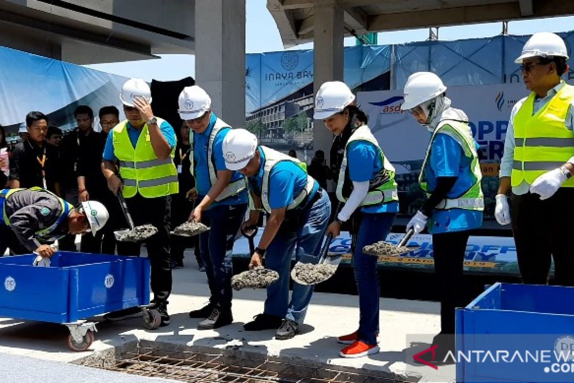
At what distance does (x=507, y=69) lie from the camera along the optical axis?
674 inches

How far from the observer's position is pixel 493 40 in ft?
56.3

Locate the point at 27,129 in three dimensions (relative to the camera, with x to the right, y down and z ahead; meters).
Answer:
(-2.52, -0.61, 6.07)

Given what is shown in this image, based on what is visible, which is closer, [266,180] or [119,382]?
[119,382]

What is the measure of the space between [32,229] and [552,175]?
3.19 meters

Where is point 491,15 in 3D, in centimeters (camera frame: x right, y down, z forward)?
(481, -413, 1466)

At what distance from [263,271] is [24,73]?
29.0ft

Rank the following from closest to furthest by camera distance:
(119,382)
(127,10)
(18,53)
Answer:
(119,382) < (18,53) < (127,10)

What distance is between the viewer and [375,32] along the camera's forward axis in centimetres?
1622

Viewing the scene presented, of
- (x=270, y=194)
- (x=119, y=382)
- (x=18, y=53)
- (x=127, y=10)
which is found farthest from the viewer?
(x=127, y=10)

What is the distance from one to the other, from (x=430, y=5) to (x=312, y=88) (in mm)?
5451

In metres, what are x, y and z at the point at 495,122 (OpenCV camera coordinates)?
(3.66, -1.20, 10.95)

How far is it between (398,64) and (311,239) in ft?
48.9

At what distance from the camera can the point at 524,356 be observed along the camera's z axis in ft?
7.63

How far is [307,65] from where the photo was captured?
19234mm

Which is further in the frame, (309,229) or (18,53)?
(18,53)

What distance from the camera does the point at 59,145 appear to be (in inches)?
268

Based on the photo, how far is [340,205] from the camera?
12.8ft

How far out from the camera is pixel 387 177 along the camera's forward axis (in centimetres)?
384

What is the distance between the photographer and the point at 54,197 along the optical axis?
14.3ft

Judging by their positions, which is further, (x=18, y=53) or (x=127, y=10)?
(x=127, y=10)

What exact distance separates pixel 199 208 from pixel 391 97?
805 cm

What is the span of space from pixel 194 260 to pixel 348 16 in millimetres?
8998
